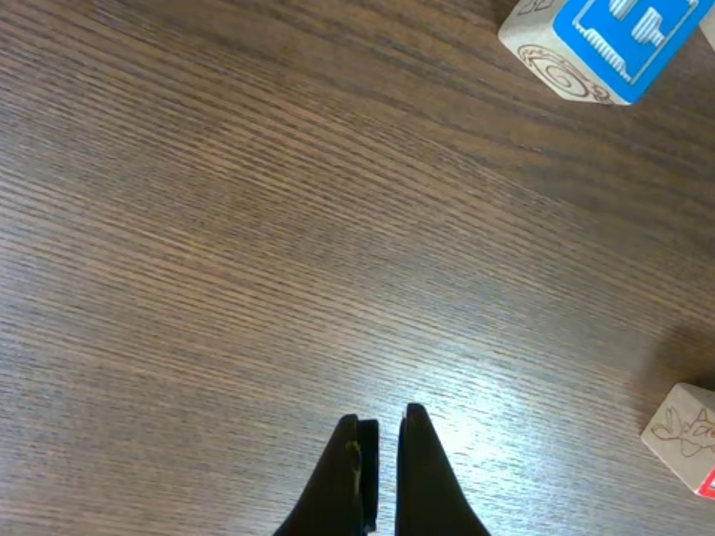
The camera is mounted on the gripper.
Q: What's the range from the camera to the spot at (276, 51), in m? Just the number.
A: 0.128
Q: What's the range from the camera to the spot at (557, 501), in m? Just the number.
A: 0.204
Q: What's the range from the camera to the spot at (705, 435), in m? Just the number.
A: 0.171
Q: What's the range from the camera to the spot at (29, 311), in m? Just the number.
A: 0.144
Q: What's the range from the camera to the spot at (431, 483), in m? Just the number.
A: 0.068
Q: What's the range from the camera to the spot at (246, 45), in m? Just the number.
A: 0.126
